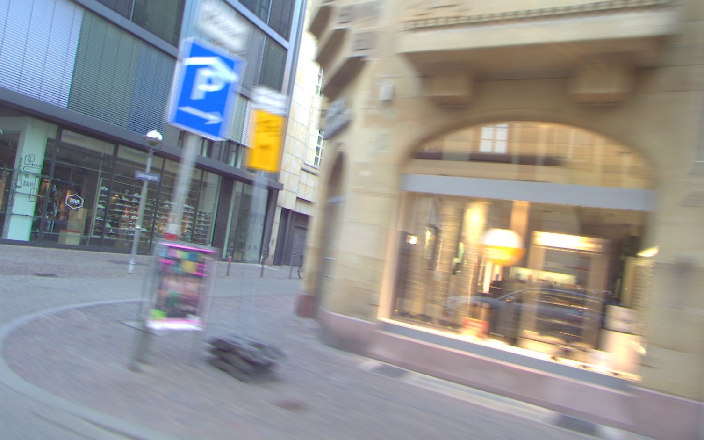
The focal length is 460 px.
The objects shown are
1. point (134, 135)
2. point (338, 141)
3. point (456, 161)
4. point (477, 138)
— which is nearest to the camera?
point (477, 138)

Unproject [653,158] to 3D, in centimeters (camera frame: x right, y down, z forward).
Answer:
(333, -65, 525)

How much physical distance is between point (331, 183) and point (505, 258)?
12.7ft

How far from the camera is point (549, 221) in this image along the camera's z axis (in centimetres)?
1336

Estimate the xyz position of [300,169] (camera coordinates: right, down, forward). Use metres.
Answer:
(-2.93, -2.76, 26.04)

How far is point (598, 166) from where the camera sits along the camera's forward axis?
7.99 m

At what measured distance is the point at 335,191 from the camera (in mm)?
9001

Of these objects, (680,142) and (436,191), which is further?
(436,191)

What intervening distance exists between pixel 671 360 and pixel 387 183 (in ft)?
12.7

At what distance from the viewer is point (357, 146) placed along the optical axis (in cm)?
693

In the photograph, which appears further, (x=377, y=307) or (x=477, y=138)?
(x=477, y=138)

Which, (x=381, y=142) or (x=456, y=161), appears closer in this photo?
(x=381, y=142)

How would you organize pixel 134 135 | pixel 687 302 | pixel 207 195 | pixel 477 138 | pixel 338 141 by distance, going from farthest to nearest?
pixel 207 195, pixel 134 135, pixel 338 141, pixel 477 138, pixel 687 302

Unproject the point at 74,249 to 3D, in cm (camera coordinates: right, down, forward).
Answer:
(-920, 95, 1497)

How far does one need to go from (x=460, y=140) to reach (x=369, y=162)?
5.87 feet

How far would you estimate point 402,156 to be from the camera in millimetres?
6651

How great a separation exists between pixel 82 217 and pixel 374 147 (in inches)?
552

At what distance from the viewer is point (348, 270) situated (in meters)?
6.77

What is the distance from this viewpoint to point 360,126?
7.00m

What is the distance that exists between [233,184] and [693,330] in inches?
748

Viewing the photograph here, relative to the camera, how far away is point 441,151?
8.54 metres

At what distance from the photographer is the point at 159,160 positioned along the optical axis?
18063mm

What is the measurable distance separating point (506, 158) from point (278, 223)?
17758mm
